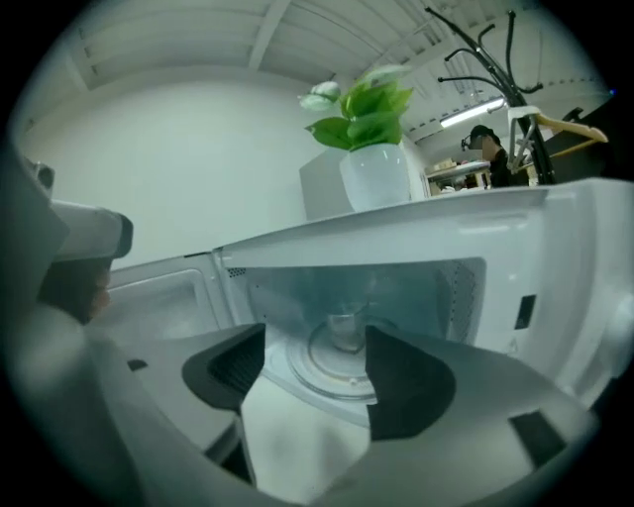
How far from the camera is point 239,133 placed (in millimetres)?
796

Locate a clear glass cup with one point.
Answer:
(347,327)

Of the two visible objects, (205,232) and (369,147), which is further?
(205,232)

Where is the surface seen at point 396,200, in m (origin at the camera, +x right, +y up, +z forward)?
(0.092, 0.061, 0.157)

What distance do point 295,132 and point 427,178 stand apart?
2686mm

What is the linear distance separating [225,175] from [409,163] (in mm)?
2783

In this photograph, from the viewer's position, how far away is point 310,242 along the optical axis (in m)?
0.102

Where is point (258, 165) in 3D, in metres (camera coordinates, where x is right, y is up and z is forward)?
(-0.396, 0.584, 0.877)

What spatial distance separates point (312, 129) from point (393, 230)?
0.186m

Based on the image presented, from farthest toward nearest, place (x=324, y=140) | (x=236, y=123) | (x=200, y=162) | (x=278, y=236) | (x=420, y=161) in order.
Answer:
(x=420, y=161) > (x=236, y=123) > (x=200, y=162) > (x=324, y=140) > (x=278, y=236)

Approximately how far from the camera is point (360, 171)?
15.8 centimetres

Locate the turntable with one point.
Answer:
(327,372)

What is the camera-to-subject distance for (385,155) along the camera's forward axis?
139mm

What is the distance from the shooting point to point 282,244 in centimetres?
11.8

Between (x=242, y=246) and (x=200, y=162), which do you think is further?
(x=200, y=162)

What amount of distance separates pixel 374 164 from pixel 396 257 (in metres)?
0.125

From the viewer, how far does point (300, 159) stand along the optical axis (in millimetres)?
1043

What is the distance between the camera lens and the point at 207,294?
0.614ft

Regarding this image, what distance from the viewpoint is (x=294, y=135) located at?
1.015 metres
